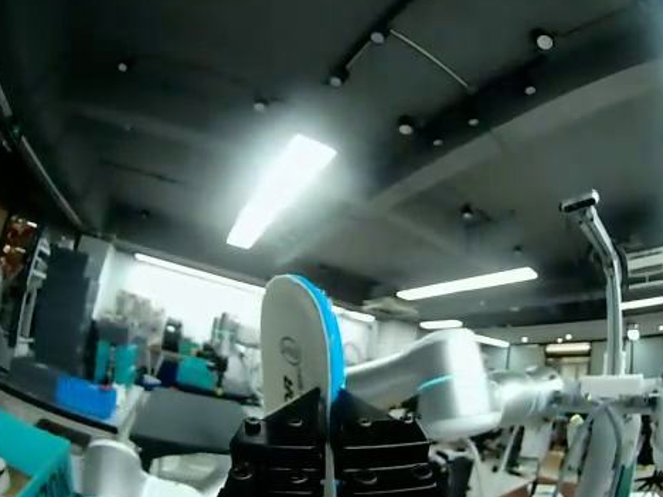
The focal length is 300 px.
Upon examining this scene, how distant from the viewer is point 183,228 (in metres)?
4.701

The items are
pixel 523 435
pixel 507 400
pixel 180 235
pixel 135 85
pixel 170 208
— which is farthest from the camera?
pixel 180 235

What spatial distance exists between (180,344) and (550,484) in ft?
15.711

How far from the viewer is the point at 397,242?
13.162ft

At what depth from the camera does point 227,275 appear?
5.068 meters

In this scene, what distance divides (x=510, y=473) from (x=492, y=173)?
139.57 inches

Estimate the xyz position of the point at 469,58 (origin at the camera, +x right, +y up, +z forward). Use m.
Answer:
(0.961, 1.398, 1.660)

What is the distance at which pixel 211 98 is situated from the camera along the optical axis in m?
2.387

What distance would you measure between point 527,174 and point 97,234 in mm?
6637

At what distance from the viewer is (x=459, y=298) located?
5019mm

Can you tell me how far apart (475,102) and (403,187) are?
1.006 m

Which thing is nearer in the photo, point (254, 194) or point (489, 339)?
point (254, 194)

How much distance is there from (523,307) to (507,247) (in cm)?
196.1

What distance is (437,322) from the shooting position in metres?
5.501

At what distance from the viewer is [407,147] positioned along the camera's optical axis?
258.5cm

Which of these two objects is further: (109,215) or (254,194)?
(109,215)

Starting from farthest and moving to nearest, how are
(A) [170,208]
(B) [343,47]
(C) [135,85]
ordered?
1. (A) [170,208]
2. (C) [135,85]
3. (B) [343,47]

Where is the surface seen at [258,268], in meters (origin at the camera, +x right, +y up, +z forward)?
(-1.272, -0.332, 5.120)

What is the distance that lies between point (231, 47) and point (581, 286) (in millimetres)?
5534

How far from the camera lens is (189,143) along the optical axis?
9.328ft

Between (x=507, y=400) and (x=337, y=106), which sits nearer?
(x=507, y=400)

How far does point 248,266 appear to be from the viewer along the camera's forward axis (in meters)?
5.080

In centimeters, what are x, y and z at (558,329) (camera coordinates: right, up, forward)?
(450.9, -142.6, 450.3)
